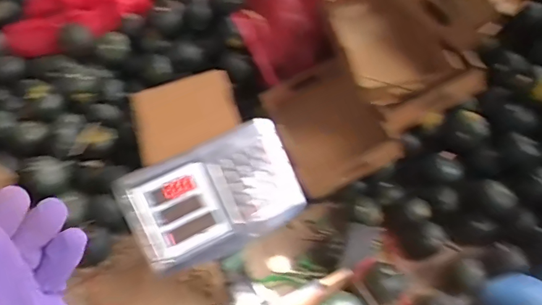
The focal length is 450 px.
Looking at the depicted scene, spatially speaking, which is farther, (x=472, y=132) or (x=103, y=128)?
(x=103, y=128)

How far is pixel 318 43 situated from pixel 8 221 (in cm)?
88.8

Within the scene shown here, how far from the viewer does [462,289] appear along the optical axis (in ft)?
2.92

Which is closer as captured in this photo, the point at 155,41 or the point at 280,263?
the point at 280,263

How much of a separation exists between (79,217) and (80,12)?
579 mm

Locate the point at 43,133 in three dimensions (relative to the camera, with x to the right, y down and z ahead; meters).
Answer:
(-0.567, -0.047, 1.117)

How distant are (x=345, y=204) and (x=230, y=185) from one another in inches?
16.98

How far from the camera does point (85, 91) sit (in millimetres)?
1159

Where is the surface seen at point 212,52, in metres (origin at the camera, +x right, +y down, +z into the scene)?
(-0.151, -0.260, 1.172)

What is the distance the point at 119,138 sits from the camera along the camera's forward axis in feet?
3.57

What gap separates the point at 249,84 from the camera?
1.15 metres

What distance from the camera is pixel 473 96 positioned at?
100.2 cm

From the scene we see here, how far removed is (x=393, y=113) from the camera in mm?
1034

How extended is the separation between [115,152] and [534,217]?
93.4 cm

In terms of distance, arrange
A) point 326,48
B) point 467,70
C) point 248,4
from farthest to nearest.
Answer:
point 248,4, point 326,48, point 467,70

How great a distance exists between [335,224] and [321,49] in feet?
1.36

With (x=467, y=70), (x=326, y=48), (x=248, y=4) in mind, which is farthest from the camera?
(x=248, y=4)

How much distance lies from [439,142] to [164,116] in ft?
2.03

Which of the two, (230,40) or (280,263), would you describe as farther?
(230,40)

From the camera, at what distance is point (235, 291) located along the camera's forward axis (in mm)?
873

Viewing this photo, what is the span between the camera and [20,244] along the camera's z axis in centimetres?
27.3

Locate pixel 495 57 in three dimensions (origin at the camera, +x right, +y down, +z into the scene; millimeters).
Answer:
(521, -220, 1048)

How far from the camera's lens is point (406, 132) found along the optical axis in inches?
41.19
